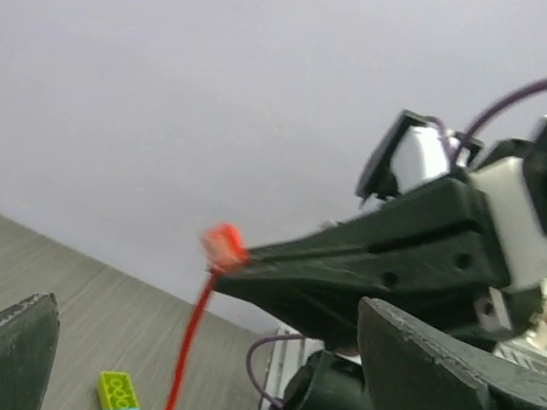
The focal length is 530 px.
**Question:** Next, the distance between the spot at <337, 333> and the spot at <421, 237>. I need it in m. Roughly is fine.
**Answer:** Roughly 0.07m

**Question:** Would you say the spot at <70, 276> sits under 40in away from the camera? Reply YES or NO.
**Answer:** YES

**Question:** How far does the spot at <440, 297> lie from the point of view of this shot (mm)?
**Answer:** Roughly 243mm

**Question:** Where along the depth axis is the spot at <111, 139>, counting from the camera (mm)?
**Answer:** Roughly 836mm

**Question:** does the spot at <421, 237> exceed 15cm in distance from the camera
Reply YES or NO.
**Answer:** YES

